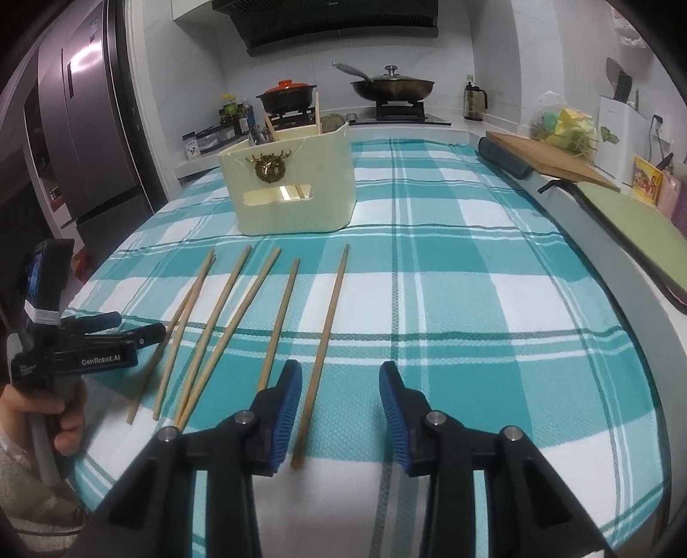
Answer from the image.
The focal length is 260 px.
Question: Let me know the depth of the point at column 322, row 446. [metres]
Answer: 0.143

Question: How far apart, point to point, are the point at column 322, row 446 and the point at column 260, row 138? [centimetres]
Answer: 40.4

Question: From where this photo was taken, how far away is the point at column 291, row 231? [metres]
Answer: 0.331

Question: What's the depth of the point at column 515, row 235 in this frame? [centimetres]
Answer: 27.8

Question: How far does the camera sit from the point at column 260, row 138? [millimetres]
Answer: 341

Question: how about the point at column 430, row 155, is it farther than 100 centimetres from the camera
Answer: nope

